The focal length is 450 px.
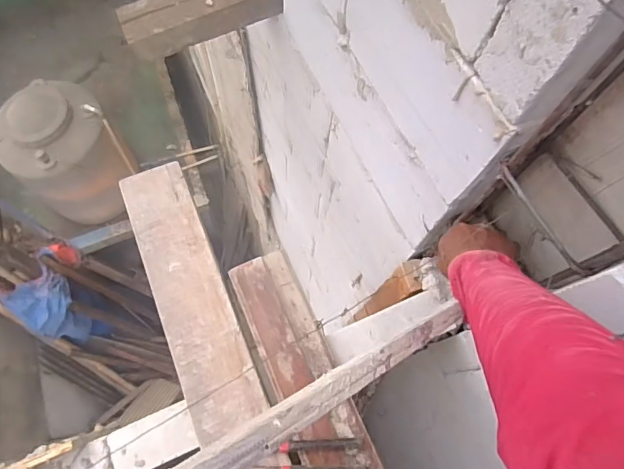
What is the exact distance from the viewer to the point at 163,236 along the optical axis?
0.75 m

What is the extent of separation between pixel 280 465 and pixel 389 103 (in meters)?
0.55

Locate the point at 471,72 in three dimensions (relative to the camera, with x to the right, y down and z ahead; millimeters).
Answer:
(164, -169, 479)

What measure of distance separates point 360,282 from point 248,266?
0.62 meters

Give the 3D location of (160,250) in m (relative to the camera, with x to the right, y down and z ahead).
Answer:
(-0.260, 0.027, 0.745)

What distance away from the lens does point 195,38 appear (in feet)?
3.26

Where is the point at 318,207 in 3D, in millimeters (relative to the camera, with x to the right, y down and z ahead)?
(15, -87, 1404)

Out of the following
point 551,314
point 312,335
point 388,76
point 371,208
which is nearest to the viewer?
point 551,314

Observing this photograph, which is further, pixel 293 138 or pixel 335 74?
pixel 293 138

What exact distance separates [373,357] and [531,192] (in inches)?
13.95

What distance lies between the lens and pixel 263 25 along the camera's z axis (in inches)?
45.53

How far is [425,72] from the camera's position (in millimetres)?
556

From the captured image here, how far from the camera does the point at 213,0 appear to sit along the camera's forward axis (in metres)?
0.93

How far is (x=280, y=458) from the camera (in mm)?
661

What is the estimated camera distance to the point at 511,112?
17.79 inches

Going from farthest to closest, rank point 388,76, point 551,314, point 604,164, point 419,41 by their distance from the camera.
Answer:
point 388,76 → point 419,41 → point 604,164 → point 551,314

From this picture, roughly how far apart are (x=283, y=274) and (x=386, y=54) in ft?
1.25

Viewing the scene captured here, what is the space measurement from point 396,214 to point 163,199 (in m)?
0.42

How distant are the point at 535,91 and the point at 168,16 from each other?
0.79m

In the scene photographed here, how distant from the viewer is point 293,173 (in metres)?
1.59

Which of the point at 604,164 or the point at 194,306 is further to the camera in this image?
the point at 194,306

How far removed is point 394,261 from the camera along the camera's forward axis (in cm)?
96.6

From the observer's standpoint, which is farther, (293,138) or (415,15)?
(293,138)
